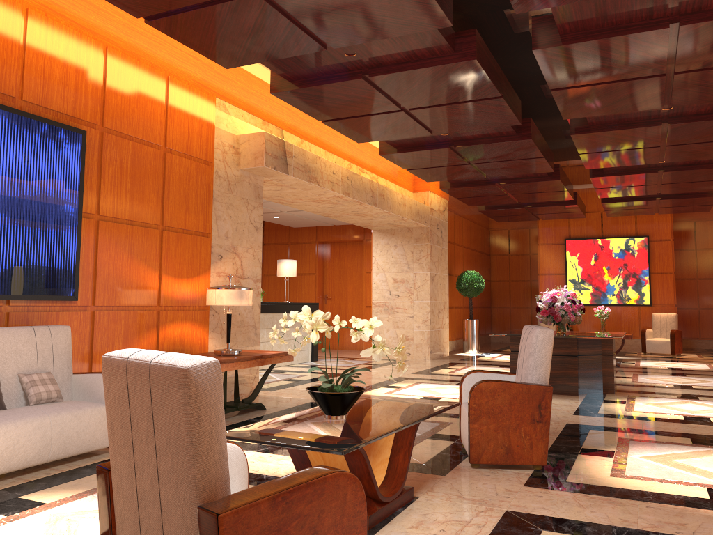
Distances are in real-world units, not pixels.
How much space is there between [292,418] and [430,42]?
348cm

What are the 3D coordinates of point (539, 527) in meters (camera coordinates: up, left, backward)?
(-1.44, -0.93, -3.11)

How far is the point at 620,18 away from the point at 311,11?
2439 millimetres

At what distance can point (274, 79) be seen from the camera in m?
6.38

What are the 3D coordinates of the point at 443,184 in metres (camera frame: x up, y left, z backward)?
(1.10, -1.64, -11.56)

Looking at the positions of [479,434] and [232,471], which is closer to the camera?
[232,471]

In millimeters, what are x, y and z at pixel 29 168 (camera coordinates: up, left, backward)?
(579, 2540, -4795)

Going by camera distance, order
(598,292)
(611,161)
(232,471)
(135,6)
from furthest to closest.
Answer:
(598,292), (611,161), (135,6), (232,471)

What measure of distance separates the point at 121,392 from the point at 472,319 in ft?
43.4

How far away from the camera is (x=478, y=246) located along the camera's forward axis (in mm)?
17829

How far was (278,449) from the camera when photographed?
4748 mm

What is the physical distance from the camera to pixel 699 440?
5.17 m

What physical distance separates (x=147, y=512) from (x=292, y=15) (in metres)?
3.84

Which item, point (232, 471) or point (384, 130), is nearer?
point (232, 471)

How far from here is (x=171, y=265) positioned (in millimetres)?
6268

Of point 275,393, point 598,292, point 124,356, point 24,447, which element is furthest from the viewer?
point 598,292

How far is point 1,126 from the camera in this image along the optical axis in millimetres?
4593

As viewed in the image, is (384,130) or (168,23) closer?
(168,23)

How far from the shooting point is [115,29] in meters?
5.74

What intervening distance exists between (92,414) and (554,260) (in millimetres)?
13838

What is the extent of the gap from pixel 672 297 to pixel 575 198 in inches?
162

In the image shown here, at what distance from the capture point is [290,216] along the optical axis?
1283 centimetres

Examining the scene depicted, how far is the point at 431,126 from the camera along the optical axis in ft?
24.7
